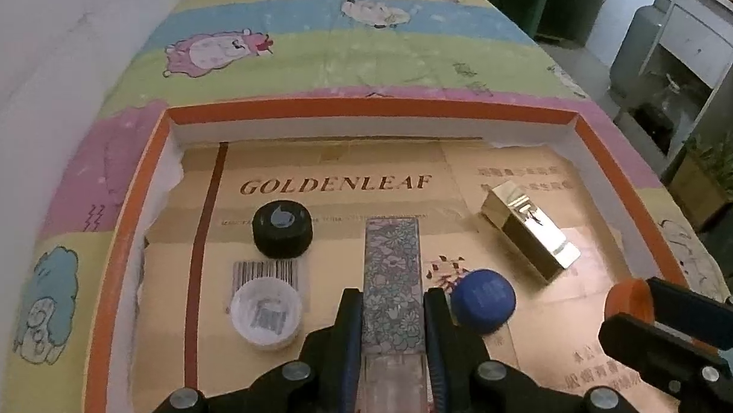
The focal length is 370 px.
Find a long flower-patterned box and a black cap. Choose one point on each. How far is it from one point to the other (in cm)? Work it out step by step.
Long flower-patterned box: at (391, 264), depth ~ 12.4 cm
Black cap: at (283, 230), depth ~ 16.9 cm
Gap in the image plane ~ 5.2 cm
Depth gap = 16.9 - 12.4 = 4.5 cm
Straight-line distance = sqrt(gap in the image plane**2 + depth gap**2) = sqrt(5.2**2 + 4.5**2) = 6.9 cm
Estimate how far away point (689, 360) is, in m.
0.085
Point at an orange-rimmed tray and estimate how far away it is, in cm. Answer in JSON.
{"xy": [370, 110], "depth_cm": 23.4}
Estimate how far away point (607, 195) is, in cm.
23.1
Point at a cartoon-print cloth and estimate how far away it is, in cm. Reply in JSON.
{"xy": [339, 35], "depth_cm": 36.2}
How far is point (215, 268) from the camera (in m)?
0.162
